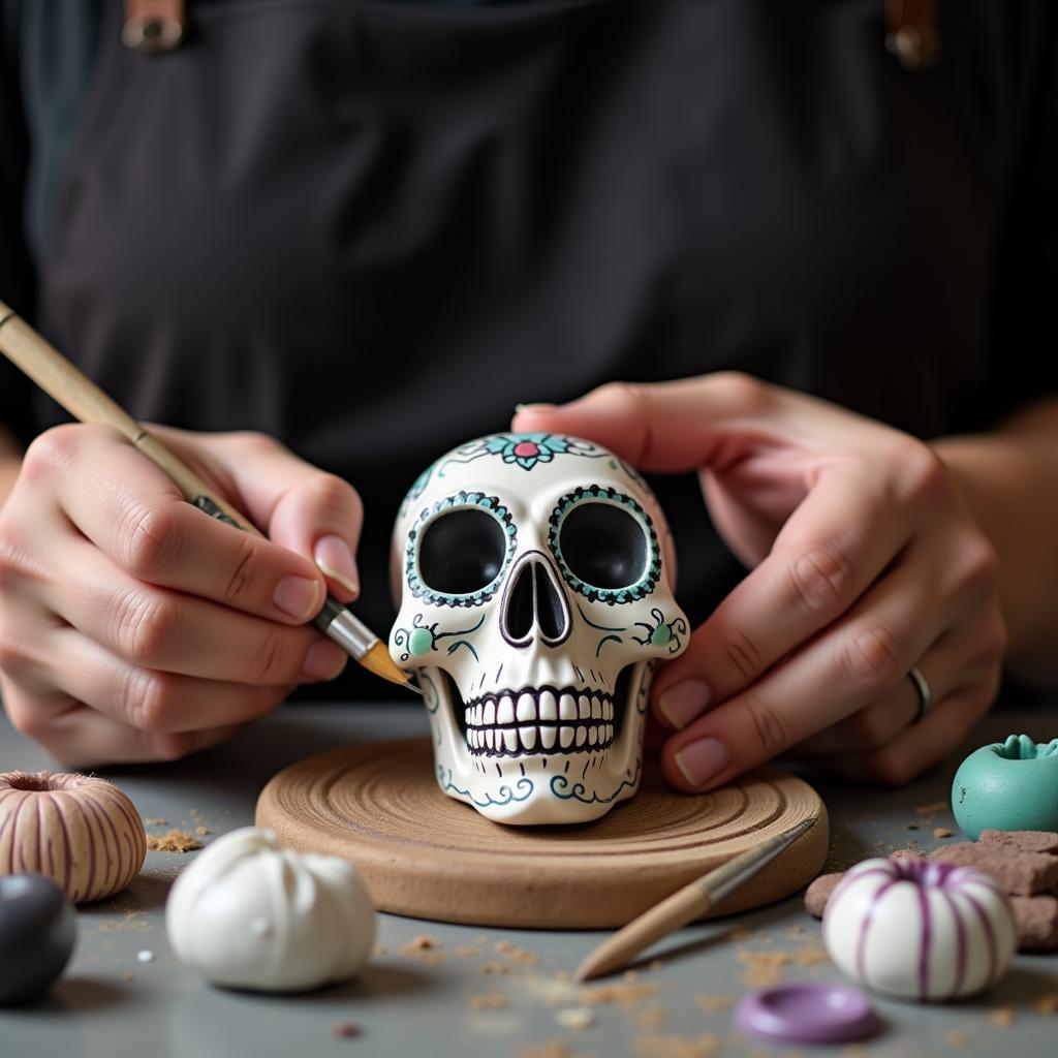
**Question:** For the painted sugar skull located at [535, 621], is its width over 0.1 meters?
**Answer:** No.

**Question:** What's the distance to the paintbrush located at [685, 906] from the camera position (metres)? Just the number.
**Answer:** 0.514

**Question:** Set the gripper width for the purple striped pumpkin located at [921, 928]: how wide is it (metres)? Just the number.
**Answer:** 0.044

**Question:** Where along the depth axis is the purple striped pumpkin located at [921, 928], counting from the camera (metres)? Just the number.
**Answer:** 0.480

